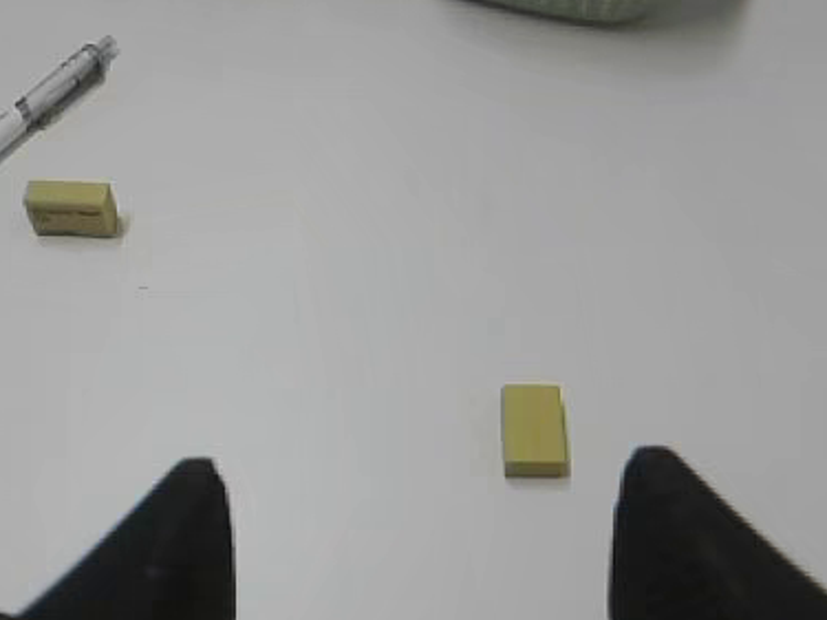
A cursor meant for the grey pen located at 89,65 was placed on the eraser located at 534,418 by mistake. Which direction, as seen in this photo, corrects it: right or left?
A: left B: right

A

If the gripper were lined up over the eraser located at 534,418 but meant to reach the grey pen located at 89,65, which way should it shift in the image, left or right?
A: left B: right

A

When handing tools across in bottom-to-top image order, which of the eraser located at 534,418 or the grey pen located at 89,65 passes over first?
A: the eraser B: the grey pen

A

